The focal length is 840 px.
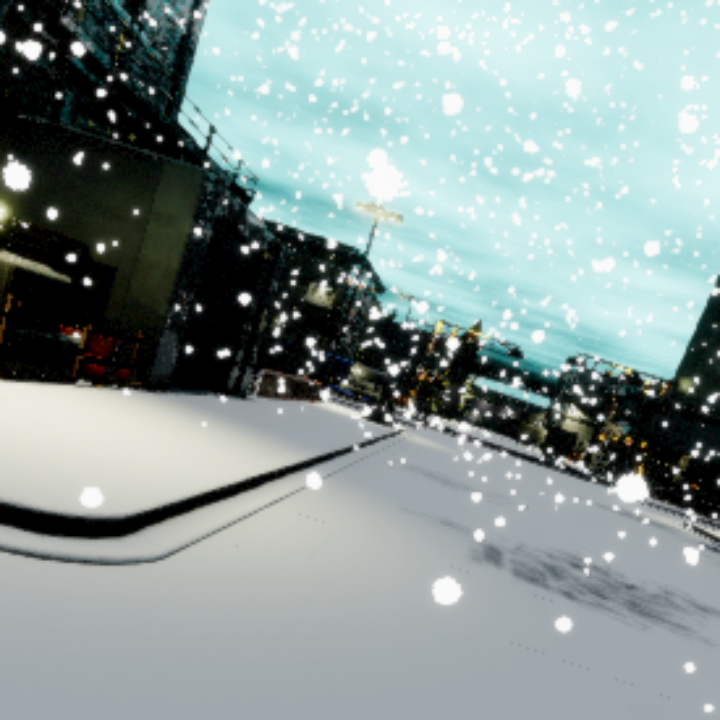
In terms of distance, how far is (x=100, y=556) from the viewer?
20.6 feet

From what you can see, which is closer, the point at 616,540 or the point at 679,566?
the point at 679,566

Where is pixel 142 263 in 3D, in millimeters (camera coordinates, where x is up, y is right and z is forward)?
(1916, -4794, 19177)

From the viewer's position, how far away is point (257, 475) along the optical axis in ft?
38.6

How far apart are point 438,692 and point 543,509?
20.3m

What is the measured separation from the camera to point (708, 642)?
11427mm

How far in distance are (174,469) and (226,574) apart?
10.2 feet

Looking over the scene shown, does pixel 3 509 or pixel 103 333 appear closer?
pixel 3 509

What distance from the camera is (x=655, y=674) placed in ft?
27.9

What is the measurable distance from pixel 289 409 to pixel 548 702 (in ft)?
75.8

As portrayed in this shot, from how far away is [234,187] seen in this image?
37227 millimetres

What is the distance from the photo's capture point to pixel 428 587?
30.2ft

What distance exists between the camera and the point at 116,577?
6107mm

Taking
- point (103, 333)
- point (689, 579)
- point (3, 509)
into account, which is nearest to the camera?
point (3, 509)

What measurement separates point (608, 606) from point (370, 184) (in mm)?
9576

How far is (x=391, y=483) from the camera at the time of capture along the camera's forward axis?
18875 mm

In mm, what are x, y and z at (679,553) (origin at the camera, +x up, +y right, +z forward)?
(-6066, 9770, 25129)

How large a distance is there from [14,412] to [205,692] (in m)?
6.99

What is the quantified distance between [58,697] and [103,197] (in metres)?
17.0

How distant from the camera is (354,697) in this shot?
5.13 meters

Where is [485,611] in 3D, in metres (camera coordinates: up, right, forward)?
(-2.81, 1.40, 8.92)

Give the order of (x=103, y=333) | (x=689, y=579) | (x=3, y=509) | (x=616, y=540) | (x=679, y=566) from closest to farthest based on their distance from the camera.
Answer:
(x=3, y=509)
(x=103, y=333)
(x=689, y=579)
(x=679, y=566)
(x=616, y=540)

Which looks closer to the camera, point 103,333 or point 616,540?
point 103,333
